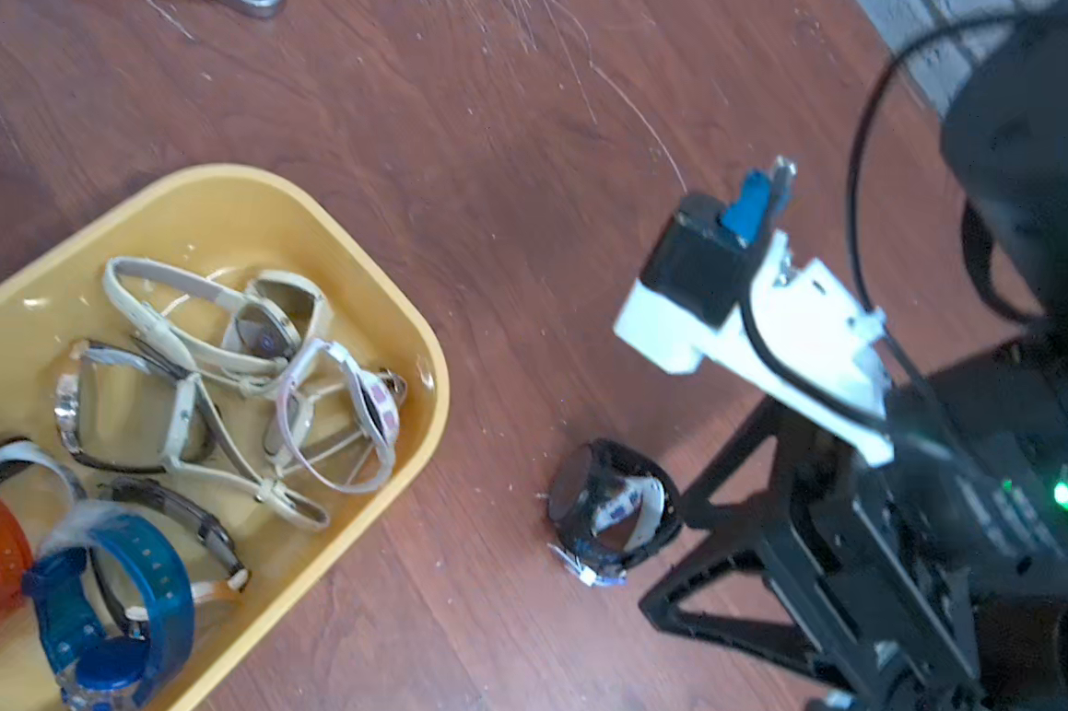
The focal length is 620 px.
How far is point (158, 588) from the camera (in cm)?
24.0
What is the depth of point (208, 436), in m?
0.300
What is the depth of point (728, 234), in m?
0.189
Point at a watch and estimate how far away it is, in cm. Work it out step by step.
Pixel: (111, 670)
Endpoints: (78, 505), (146, 702)
Apparent span = √((146 - 78)² + (702 - 505)²) = 208 px
Real span ≈ 7.9 cm
Depth = focal length · real span / apparent span = 620 · 7.9 / 208 = 23.5 cm
